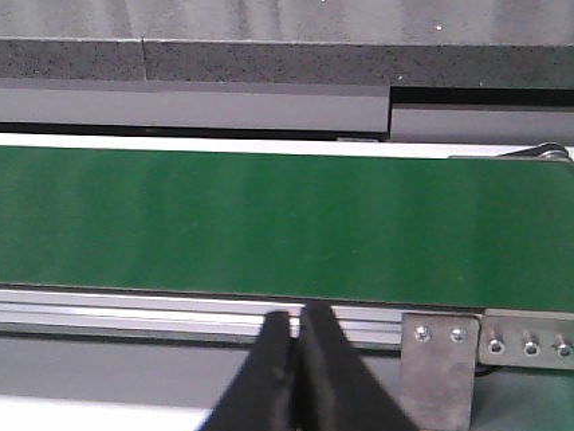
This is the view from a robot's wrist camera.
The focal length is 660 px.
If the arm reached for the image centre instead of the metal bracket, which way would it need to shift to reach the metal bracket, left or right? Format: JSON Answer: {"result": "right"}
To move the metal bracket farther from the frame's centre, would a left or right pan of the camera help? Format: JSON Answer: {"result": "left"}
